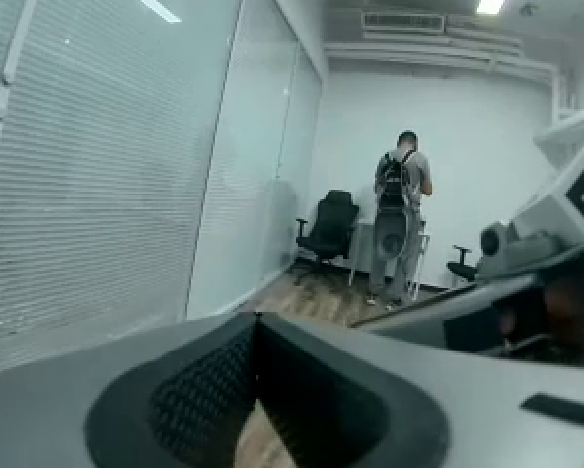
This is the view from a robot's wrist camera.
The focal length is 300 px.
(1) How distant is the spot at (243, 222) from the spot at (332, 101)?
(A) 8.5 ft
(B) 3.9 ft
(C) 18.3 ft
Solution: (A)
(2) depth of the spot at (369, 38)
(A) 2.4 ft
(B) 5.1 ft
(C) 10.5 ft
(D) 21.7 ft
Solution: (C)
(3) How far does the camera sit from the spot at (150, 303)?
(A) 6.8 ft
(B) 9.7 ft
(C) 4.8 ft
Solution: (C)
(4) How far is the spot at (91, 180) from me, looking through this camera?
(A) 5.5 ft
(B) 3.0 ft
(C) 9.8 ft
(D) 17.6 ft
Solution: (B)
(5) Can you measure the spot at (369, 38) to the spot at (431, 245)?
(A) 3.0 ft
(B) 5.3 ft
(C) 9.3 ft
Solution: (C)
